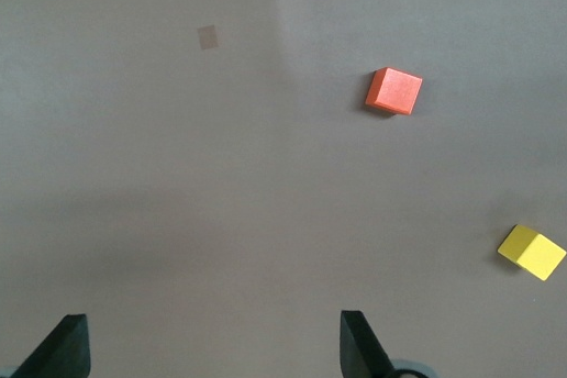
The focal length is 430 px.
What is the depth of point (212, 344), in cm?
63.2
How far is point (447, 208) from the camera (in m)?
0.606
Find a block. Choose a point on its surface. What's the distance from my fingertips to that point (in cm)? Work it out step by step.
Where the fingertips would meet: at (217, 320), depth ≈ 16.4 cm
Block: at (524, 247), depth ≈ 56.8 cm
Forward = object depth − fingertip depth = 56.8 − 16.4 = 40.4 cm
Right of the fingertips ≈ 38.8 cm
Down from the fingertips ≈ 5.6 cm
Total distance = √(forward² + right² + down²) = √(40.4² + 38.8² + 5.6²) = 56.3 cm
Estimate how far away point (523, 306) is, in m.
0.623
